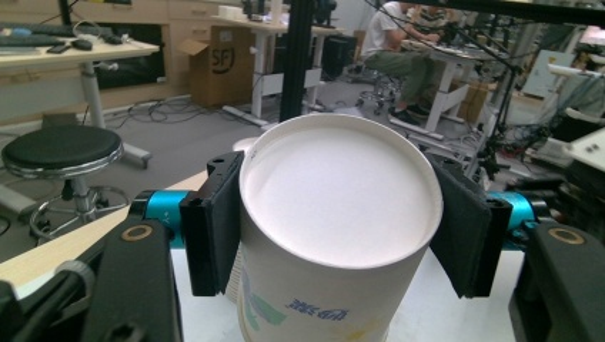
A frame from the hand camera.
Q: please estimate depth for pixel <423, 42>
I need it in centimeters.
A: 256.4cm
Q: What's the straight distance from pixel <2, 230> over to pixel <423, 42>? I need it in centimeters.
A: 287.8cm
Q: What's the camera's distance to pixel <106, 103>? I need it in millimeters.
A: 2291mm
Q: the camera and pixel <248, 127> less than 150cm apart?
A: no
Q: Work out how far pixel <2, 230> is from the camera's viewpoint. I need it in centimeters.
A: 120.3cm
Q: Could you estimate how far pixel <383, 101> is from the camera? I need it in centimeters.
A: 323.4cm
